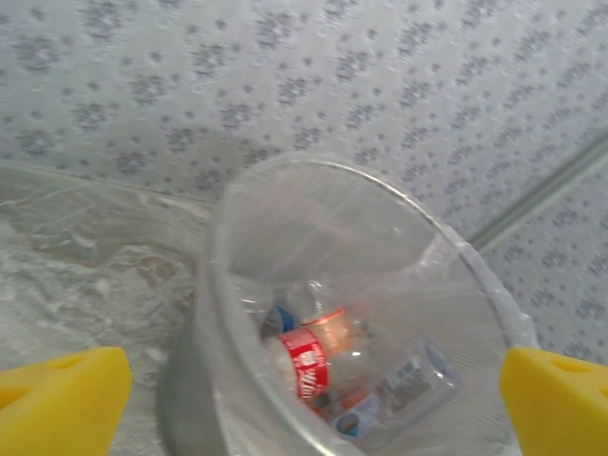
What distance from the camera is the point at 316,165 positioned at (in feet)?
1.091

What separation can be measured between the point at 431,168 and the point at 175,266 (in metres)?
0.479

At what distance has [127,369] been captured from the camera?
0.093 metres

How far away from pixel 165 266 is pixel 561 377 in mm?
504

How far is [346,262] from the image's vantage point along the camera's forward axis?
1.374ft

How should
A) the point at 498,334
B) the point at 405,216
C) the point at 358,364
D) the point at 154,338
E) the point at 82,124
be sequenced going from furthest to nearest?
1. the point at 82,124
2. the point at 154,338
3. the point at 358,364
4. the point at 405,216
5. the point at 498,334

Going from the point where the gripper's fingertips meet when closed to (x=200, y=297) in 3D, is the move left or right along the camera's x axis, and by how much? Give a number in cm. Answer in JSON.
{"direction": "left", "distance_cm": 6.5}

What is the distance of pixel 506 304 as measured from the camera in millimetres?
313

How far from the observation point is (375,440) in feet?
1.153

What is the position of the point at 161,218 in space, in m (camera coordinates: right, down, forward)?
(-0.220, -0.016, 0.559)

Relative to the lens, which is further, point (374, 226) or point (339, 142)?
point (339, 142)

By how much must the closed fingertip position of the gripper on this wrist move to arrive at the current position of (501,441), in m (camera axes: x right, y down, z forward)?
(0.126, 0.106, 0.151)

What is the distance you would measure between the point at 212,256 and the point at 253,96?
351mm

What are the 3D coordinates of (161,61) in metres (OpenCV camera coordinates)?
(-0.177, -0.201, 0.444)

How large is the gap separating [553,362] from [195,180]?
0.582 meters

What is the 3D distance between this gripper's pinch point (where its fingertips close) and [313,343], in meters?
0.245

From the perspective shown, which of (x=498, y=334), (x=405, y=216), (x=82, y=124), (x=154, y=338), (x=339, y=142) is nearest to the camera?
(x=498, y=334)

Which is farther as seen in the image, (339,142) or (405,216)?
(339,142)

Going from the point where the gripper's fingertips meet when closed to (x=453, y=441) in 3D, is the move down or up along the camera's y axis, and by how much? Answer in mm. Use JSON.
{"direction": "down", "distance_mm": 123}

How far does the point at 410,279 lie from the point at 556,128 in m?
0.516

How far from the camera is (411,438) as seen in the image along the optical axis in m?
0.317

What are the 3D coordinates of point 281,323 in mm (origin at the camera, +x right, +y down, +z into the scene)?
(-31, 109, 427)

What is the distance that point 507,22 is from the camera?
0.492 metres

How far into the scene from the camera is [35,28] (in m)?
0.393

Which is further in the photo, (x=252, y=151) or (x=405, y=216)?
(x=252, y=151)

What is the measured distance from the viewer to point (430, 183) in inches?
28.57

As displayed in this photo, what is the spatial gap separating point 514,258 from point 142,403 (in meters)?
0.791
